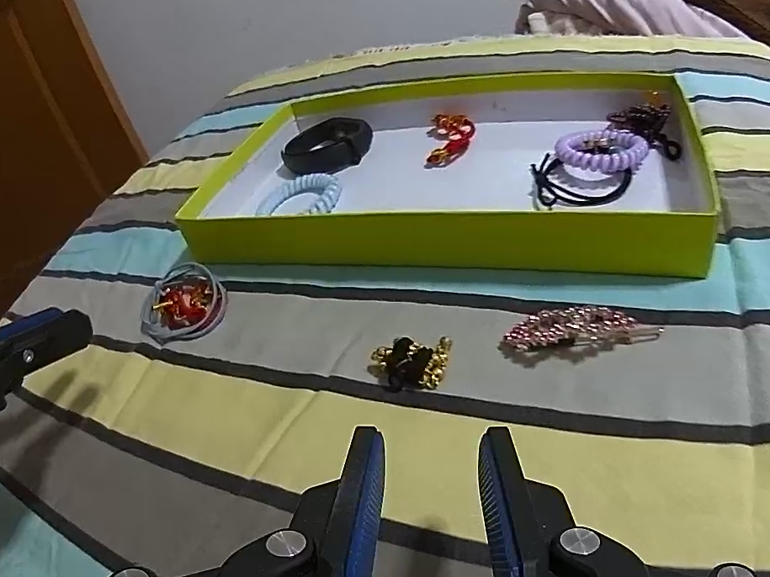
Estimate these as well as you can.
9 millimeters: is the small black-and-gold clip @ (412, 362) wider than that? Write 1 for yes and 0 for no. 1
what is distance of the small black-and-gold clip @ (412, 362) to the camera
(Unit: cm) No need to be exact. Close to 20 centimeters.
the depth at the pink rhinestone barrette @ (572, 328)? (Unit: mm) The pink rhinestone barrette @ (572, 328) sits about 195 millimeters away.
